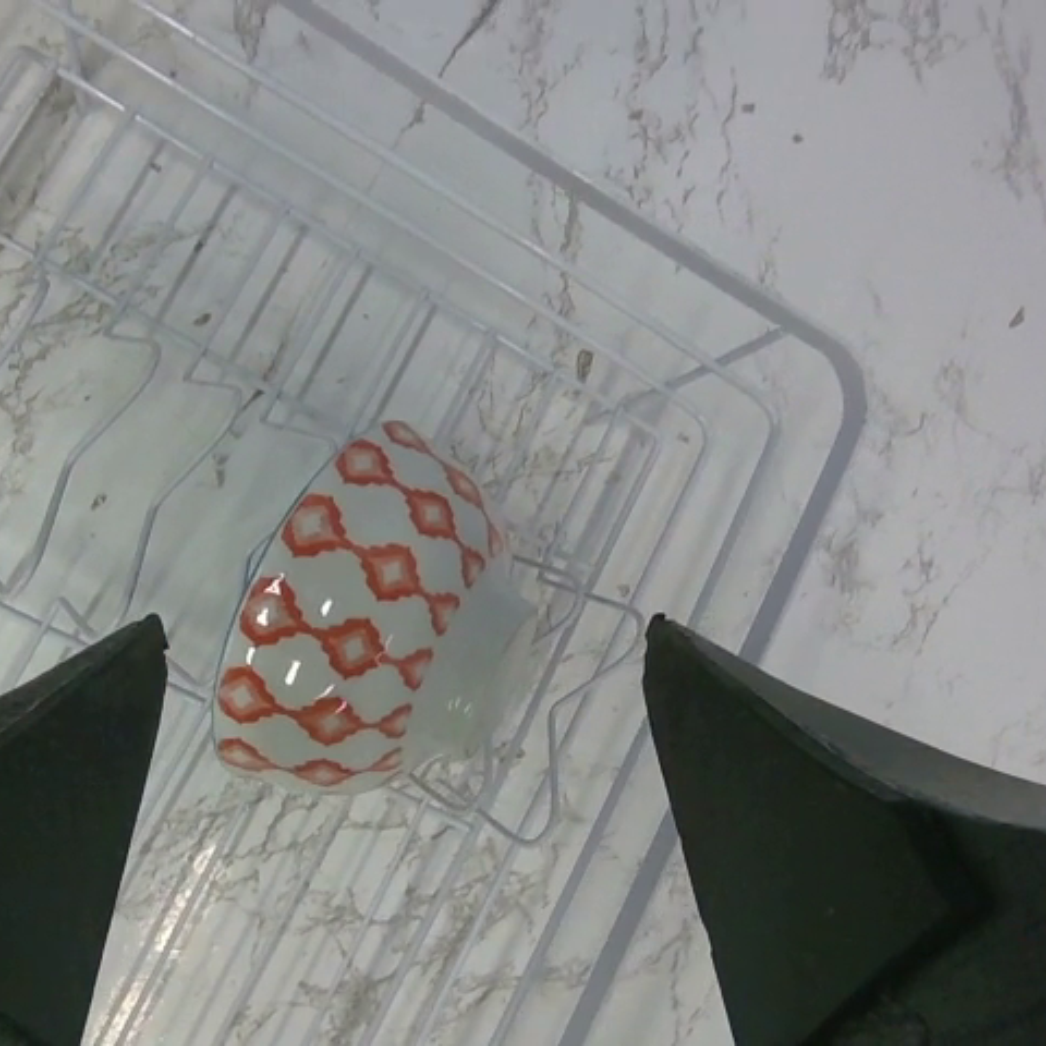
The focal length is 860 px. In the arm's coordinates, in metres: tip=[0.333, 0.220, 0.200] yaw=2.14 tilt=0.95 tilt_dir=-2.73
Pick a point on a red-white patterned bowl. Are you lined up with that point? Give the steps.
Red-white patterned bowl: pixel (380, 641)
Where the gripper would land if lowered vertically: (349, 627)
Offset right in the picture ≈ 0.008 m
Offset up in the picture ≈ -0.004 m
Picture right, in the arm's axes = (cos(yaw), sin(yaw)) = (cos(2.14), sin(2.14)) = (-0.539, 0.842)
Picture up, in the arm's axes = (-sin(yaw), cos(yaw)) = (-0.842, -0.539)
Move = offset right × picture right + offset up × picture up = 0.008 × (-0.539, 0.842) + (-0.004) × (-0.842, -0.539) = (-0.001, 0.009) m
Goal = tip + move = (0.333, 0.220) + (-0.001, 0.009) = (0.332, 0.229) m
Length of the move = √((-0.001)² + 0.009²) = 0.009 m
Lined up (within 0.02 m)? 0.009 < 0.02, so yes
